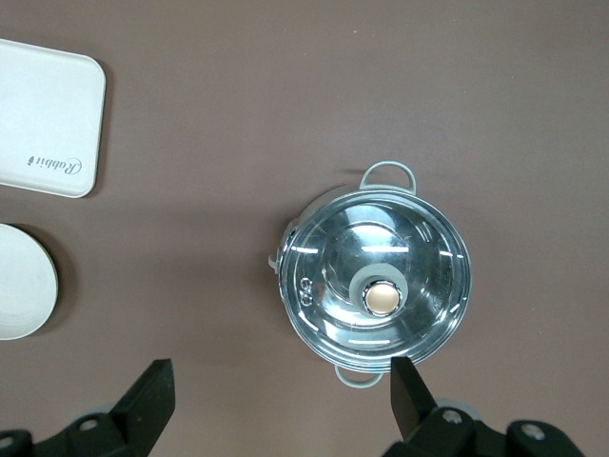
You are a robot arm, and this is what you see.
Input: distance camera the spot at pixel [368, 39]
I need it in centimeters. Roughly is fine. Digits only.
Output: 55
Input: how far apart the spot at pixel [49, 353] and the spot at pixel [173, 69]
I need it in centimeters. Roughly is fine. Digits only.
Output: 53
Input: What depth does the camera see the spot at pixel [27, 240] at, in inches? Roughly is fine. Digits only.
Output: 23
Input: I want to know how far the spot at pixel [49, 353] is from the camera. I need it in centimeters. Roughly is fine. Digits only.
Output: 64
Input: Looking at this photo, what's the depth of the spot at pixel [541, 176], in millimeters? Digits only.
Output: 569
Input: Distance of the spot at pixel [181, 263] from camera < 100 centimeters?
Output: yep
